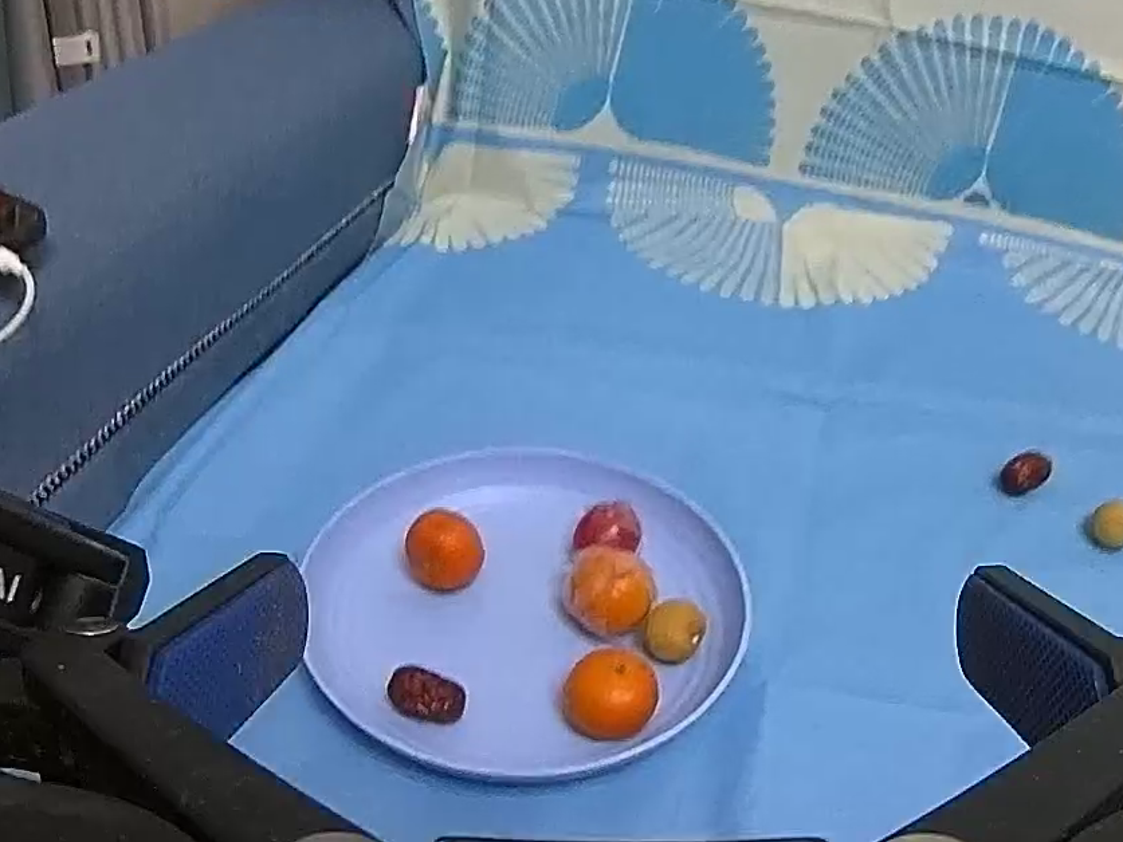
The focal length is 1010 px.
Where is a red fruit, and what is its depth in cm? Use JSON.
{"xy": [608, 526], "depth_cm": 46.1}
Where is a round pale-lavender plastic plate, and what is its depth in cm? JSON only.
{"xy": [503, 636], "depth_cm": 42.4}
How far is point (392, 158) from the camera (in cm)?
76.7
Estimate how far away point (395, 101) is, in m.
0.761
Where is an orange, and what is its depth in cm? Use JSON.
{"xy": [608, 696], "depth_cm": 37.3}
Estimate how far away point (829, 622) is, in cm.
44.2
